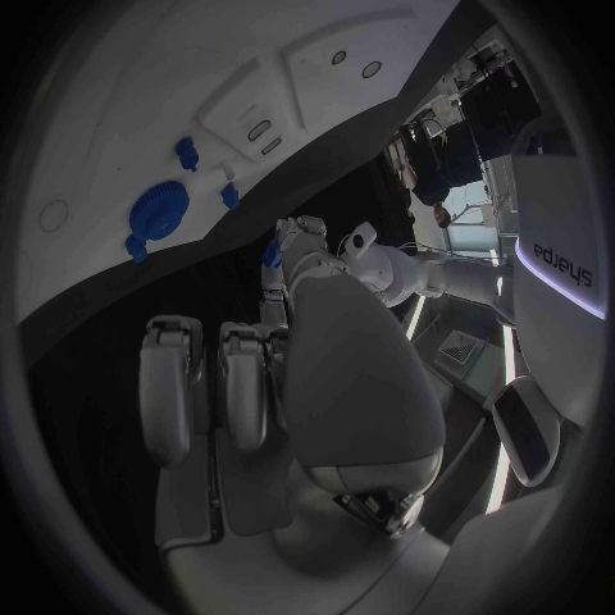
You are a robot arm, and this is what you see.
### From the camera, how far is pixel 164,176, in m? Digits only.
0.097

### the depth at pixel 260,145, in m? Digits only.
0.146

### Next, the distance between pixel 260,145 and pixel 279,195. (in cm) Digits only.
25.0

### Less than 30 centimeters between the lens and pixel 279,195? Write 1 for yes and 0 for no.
0

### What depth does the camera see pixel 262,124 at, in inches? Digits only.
4.6

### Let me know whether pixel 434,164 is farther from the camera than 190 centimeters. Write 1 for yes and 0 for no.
0

